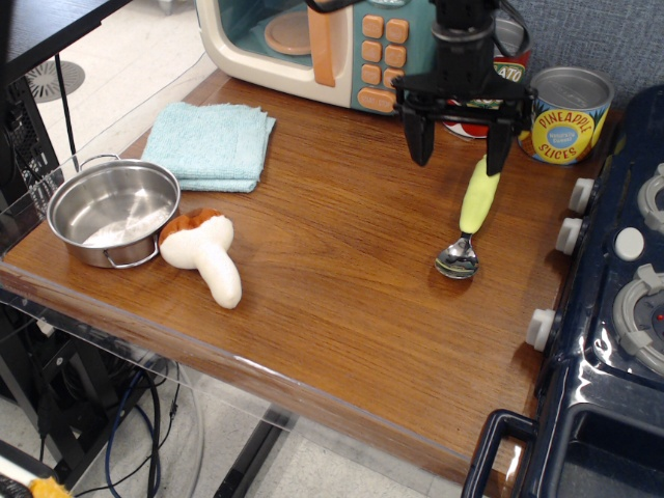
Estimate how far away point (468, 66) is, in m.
0.414
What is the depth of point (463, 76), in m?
0.421
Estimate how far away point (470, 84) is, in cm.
42.3
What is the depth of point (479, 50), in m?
0.405
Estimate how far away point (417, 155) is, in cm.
48.2
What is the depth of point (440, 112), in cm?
45.6
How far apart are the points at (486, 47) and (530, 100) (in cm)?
4.6
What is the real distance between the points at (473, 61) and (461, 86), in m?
0.021
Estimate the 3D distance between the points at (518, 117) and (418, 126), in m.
0.070
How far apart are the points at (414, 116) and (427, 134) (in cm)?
2.9
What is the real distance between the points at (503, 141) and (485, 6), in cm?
9.3
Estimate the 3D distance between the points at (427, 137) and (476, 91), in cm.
6.5
